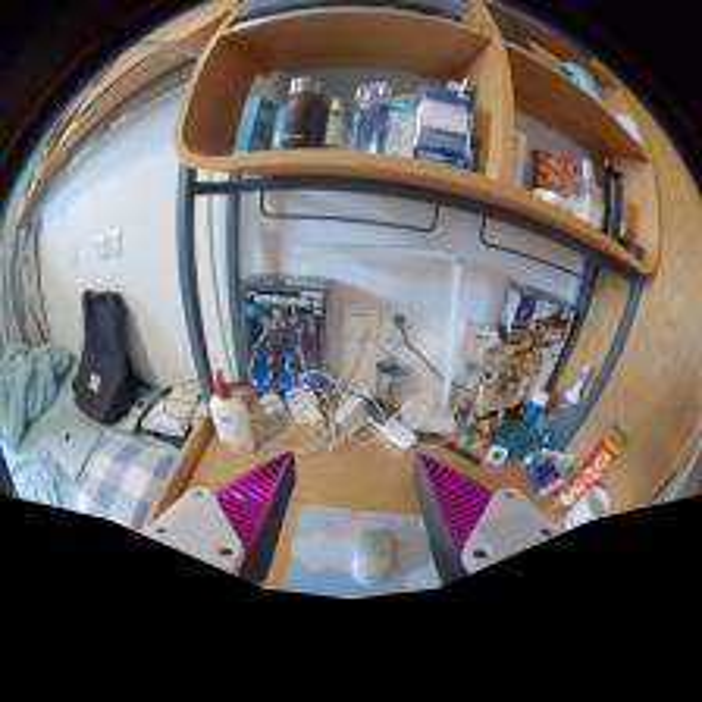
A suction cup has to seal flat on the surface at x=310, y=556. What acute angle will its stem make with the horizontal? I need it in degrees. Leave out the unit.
88
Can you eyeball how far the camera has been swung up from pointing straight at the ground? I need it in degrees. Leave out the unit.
58
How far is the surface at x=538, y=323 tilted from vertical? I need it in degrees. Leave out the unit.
1
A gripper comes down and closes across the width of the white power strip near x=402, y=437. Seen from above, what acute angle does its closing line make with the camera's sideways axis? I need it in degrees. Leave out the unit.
49
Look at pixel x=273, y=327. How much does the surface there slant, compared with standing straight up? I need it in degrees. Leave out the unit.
0
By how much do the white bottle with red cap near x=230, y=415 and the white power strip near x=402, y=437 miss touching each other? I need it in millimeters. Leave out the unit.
258
